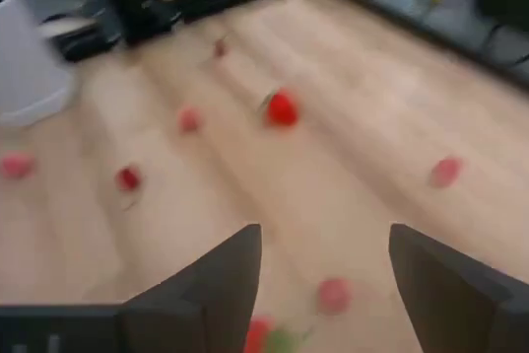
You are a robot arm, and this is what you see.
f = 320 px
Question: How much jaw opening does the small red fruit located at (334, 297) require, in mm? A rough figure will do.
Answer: 30

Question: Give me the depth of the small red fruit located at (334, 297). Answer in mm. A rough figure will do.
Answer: 280

